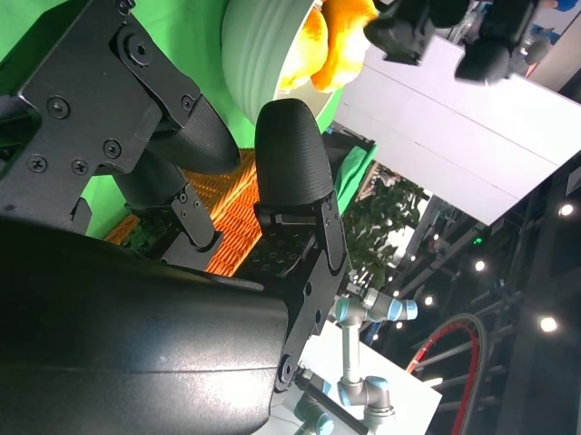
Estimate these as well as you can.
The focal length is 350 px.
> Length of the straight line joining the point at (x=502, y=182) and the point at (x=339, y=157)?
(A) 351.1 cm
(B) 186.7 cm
B
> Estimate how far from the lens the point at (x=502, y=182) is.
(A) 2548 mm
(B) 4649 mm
A
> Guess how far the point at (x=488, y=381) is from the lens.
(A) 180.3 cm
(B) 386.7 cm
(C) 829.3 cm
B
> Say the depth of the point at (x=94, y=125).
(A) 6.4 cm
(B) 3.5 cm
A
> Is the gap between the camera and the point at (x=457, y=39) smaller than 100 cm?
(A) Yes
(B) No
B
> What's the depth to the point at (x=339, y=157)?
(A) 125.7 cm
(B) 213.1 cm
A
